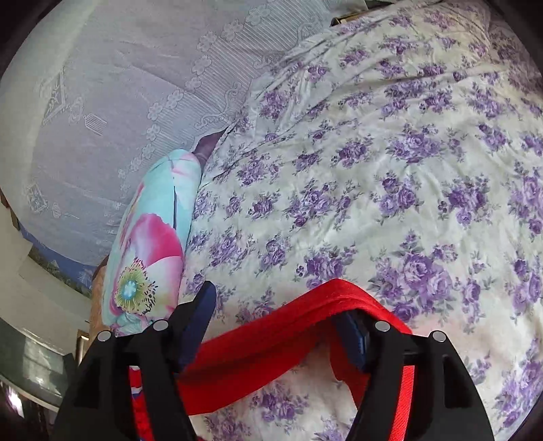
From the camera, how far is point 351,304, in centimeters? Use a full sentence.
The distance from the camera to point 351,304 is 9 cm.
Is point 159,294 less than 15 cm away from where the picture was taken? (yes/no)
no
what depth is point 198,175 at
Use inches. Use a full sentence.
The distance from the camera to point 198,175 is 20 in.
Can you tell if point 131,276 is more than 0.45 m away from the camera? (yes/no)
no
